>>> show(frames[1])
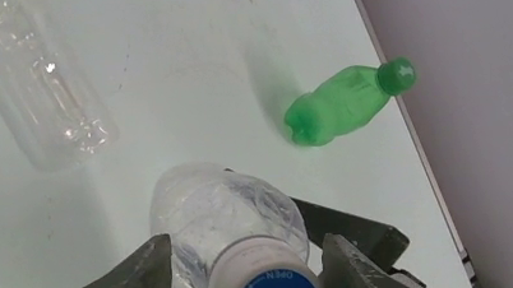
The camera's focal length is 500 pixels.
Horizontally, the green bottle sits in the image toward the right.
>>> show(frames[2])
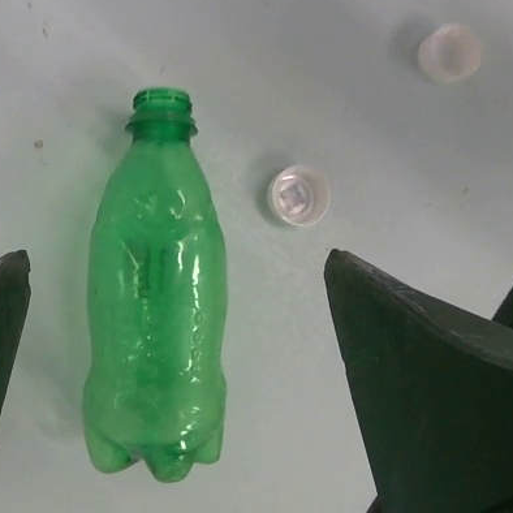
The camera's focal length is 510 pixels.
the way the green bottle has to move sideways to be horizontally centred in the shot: right.
